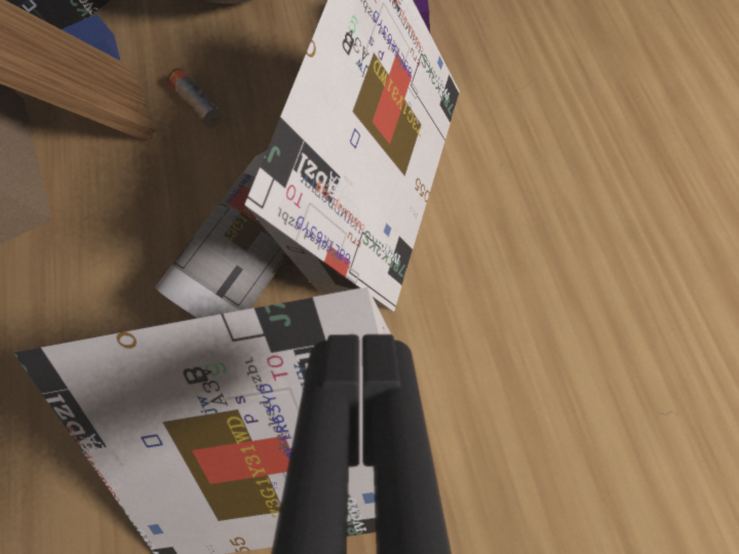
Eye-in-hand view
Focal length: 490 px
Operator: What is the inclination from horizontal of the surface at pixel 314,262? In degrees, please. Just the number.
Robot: 90
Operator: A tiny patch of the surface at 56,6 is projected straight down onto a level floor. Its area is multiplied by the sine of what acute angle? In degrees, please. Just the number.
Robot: 0
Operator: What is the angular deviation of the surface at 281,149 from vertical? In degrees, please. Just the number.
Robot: 22
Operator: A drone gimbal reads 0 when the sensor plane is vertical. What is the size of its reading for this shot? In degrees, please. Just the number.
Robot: 70
